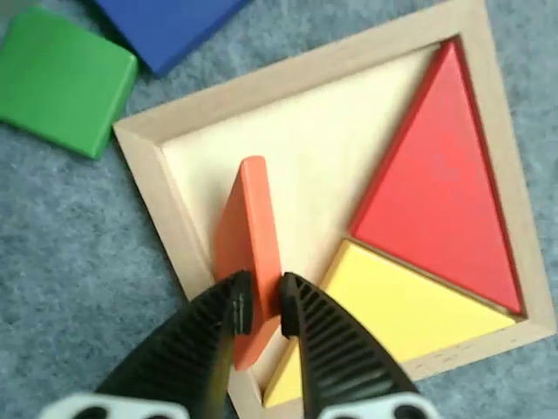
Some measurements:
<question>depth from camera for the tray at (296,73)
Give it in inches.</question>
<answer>Its depth is about 4.8 inches.</answer>
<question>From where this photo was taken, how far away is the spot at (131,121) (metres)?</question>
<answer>Its depth is about 0.121 metres.</answer>
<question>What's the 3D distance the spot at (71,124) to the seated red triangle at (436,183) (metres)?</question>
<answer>Roughly 0.116 metres.</answer>
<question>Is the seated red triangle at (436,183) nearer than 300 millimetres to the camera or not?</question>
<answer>yes</answer>
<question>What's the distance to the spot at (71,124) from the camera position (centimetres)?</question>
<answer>It's roughly 12.0 centimetres from the lens.</answer>
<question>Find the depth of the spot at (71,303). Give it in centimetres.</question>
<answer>It's roughly 13.9 centimetres from the lens.</answer>
